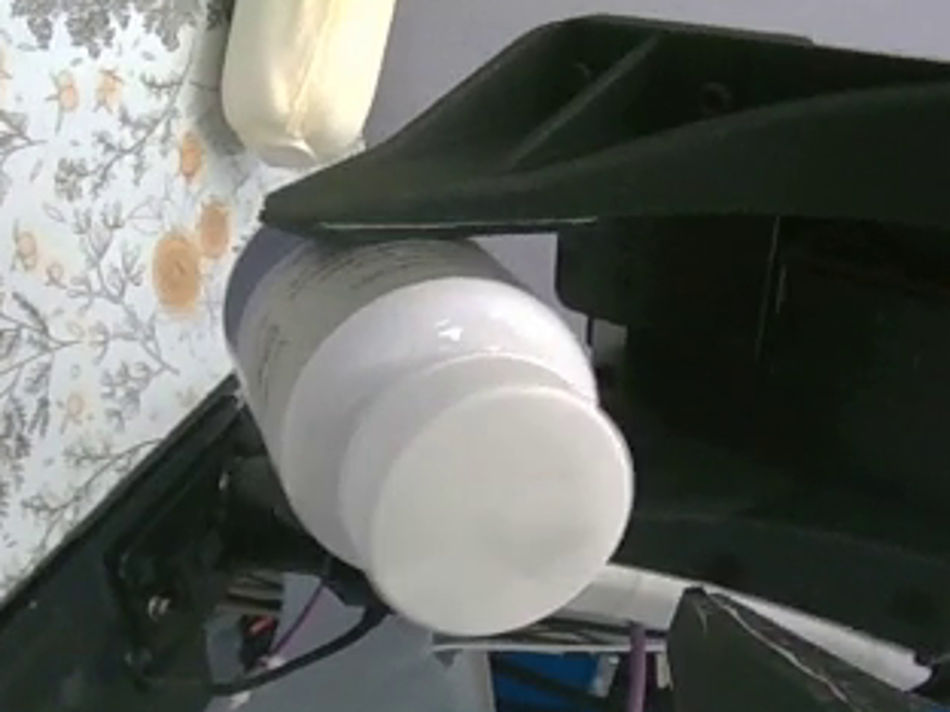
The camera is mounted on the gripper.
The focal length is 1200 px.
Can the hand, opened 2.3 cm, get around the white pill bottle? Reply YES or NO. NO
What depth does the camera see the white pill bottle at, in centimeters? 15.5 cm
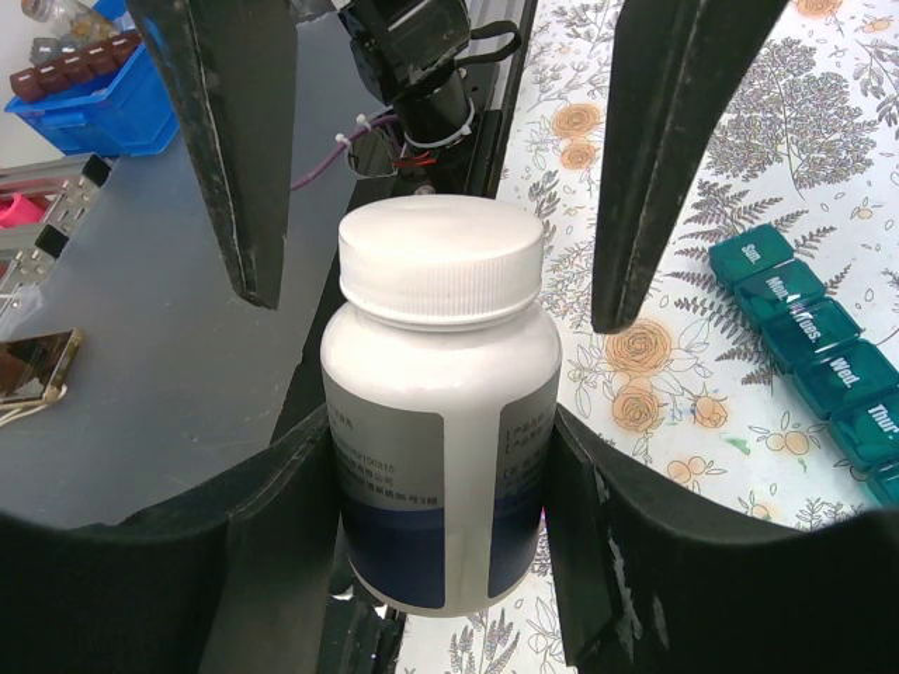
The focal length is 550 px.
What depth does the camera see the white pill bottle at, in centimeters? 9.8 cm
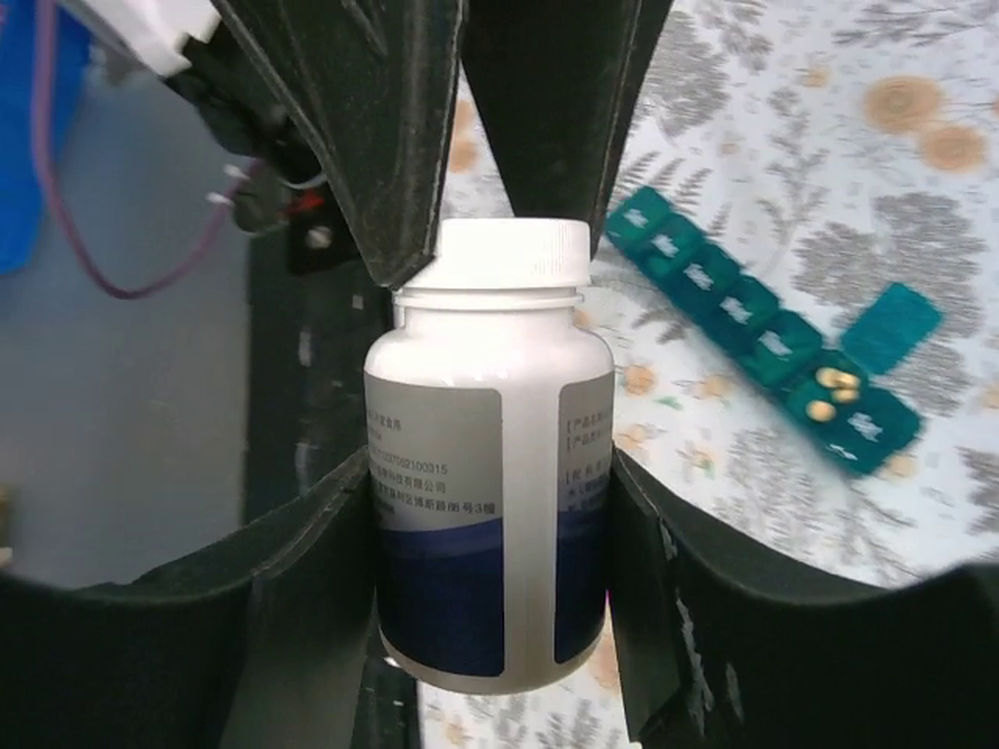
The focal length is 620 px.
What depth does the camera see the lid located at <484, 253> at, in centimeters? 10.1 cm
